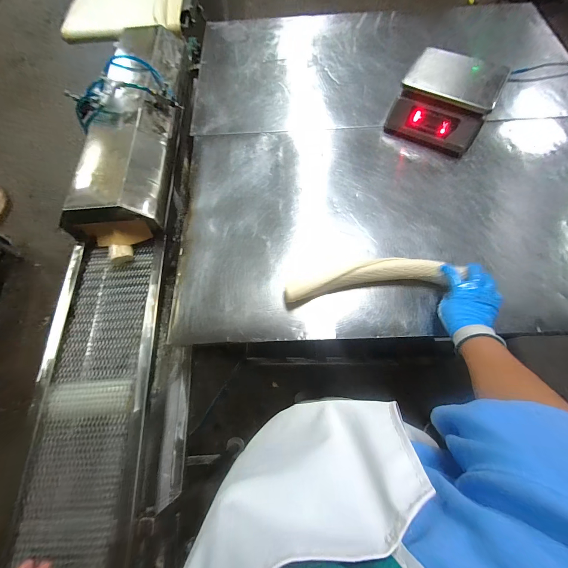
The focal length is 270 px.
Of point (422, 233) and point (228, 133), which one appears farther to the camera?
point (228, 133)

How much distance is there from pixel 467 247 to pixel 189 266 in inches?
24.91

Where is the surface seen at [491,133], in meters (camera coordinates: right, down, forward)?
(0.537, -0.392, 0.696)

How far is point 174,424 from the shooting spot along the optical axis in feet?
2.034

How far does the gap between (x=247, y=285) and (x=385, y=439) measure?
0.415 metres

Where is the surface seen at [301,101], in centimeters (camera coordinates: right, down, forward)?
(5.3, -56.0, 82.2)

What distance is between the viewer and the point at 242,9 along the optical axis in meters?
1.910

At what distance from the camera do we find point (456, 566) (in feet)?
0.442

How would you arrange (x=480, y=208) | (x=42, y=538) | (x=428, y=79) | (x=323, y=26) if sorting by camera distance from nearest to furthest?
1. (x=42, y=538)
2. (x=480, y=208)
3. (x=428, y=79)
4. (x=323, y=26)

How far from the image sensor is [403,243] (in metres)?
0.619

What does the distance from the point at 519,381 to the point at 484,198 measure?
486 mm

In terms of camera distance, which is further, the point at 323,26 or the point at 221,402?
the point at 221,402

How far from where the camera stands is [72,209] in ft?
1.808

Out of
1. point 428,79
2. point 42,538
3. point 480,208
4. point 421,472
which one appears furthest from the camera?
point 428,79

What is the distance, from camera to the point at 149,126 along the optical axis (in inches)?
25.95

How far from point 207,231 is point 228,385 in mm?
860

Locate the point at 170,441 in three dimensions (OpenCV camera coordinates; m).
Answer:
(-0.262, 0.361, 0.619)

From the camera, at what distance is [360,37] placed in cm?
91.7

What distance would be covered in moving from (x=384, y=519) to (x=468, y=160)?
816mm

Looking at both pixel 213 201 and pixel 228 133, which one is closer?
pixel 213 201

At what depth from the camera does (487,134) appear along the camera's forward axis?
2.291ft

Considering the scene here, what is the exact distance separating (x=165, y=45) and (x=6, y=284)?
1599mm

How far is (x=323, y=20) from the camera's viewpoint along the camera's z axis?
959 mm
